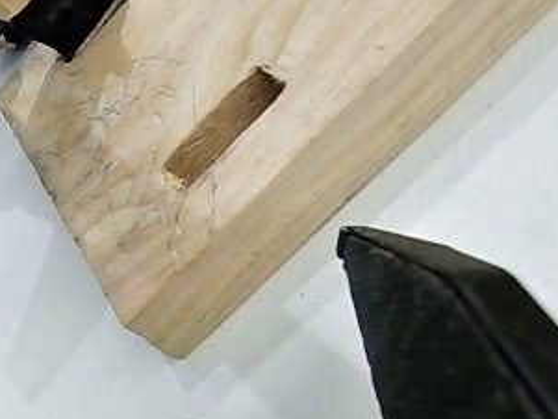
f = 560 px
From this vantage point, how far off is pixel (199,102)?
0.155 metres.

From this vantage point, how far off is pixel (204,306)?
0.139 metres.

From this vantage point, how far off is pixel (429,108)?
0.147 metres.

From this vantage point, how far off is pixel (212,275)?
0.136 metres.

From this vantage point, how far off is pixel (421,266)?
0.081 metres.

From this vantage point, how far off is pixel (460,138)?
0.145 metres.

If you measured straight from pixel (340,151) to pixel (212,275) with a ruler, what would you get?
0.042 metres.

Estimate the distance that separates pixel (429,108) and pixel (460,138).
0.010 metres.

